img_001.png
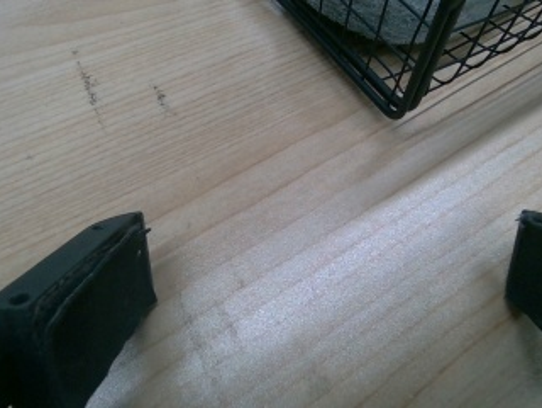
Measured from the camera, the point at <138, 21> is 15 centimeters away.
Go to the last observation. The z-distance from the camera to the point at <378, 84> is 11 centimeters.
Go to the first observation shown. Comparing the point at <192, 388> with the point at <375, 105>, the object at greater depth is the point at <375, 105>.
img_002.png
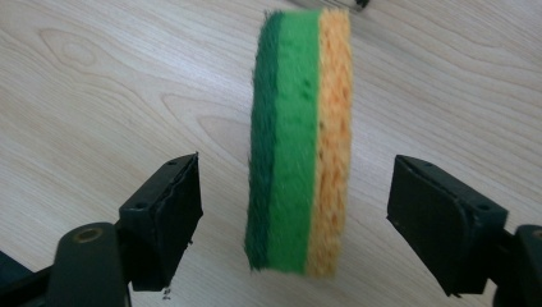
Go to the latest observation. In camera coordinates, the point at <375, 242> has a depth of 17 centimeters.
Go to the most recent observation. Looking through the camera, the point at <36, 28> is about 19 centimeters away.
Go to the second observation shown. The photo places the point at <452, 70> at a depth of 17 centimeters.
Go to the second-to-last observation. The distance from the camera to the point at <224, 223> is 11 centimeters.
